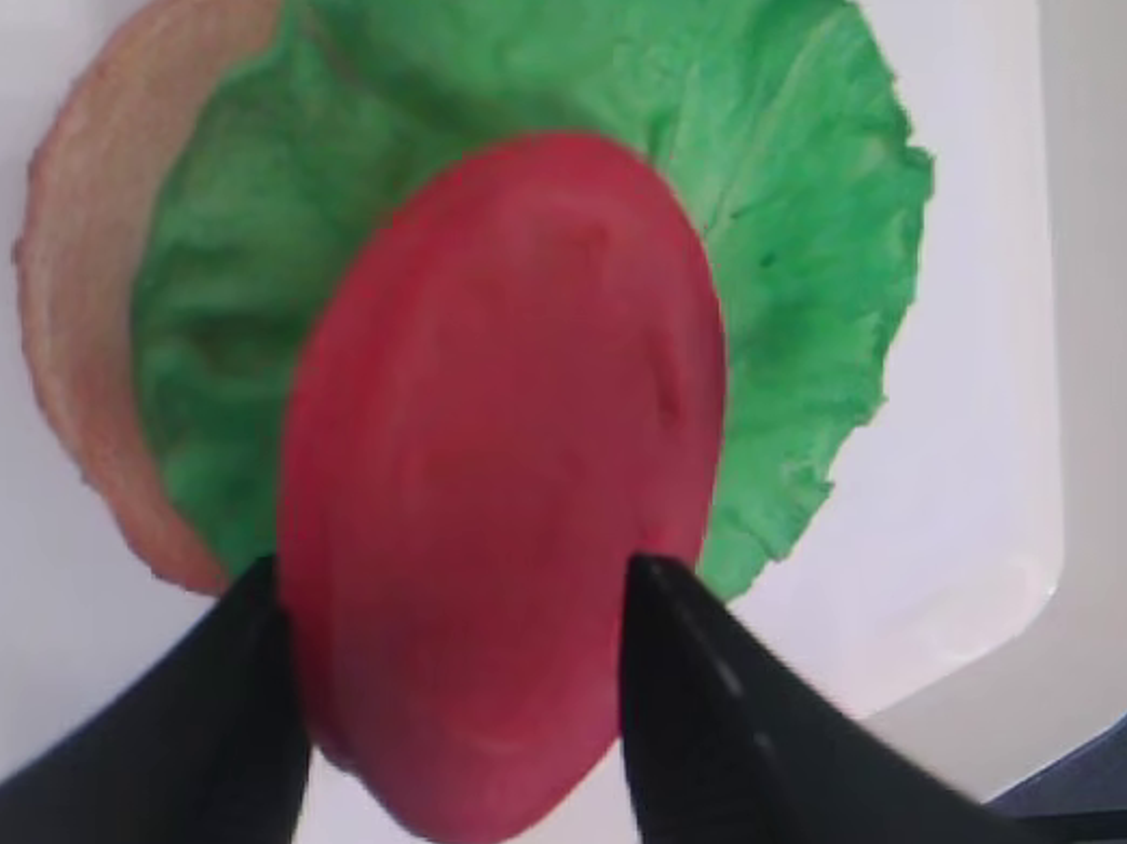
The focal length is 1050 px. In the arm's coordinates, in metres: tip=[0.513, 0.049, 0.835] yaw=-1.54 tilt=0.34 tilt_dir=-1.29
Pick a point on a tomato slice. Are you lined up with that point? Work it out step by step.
Tomato slice: at (506, 465)
Spot straight below the gripper: (473, 596)
Error right in the picture ~ 0.003 m
Error up in the picture ~ 0.017 m
Picture right, in the arm's axes = (cos(yaw), sin(yaw)) = (cos(-1.54), sin(-1.54)) = (0.031, -1.000)
Picture up, in the arm's axes = (-sin(yaw), cos(yaw)) = (1.000, 0.031)
Move = error right * picture right + error up * picture up = 0.003 * (0.031, -1.000) + 0.017 * (1.000, 0.031) = (0.017, -0.002) m
Goal = tip + move = (0.513, 0.049) + (0.017, -0.002) = (0.530, 0.047) m
Length of the move = sqrt(0.017**2 + (-0.002)**2) = 0.017 m
Lined up (within 0.02 m)? 0.017 < 0.02, so yes
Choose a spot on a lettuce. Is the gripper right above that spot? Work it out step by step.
Lettuce: at (754, 167)
Spot straight below the gripper: (473, 596)
Error right in the picture ~ 0.047 m
Error up in the picture ~ 0.044 m
Picture right, in the arm's axes = (cos(yaw), sin(yaw)) = (cos(-1.54), sin(-1.54)) = (0.031, -1.000)
Picture up, in the arm's axes = (-sin(yaw), cos(yaw)) = (1.000, 0.031)
Move = error right * picture right + error up * picture up = 0.047 * (0.031, -1.000) + 0.044 * (1.000, 0.031) = (0.045, -0.046) m
Goal = tip + move = (0.513, 0.049) + (0.045, -0.046) = (0.558, 0.003) m
Length of the move = sqrt(0.045**2 + (-0.046)**2) = 0.064 m
Lined up (within 0.02 m)? 0.064 >= 0.02, so no
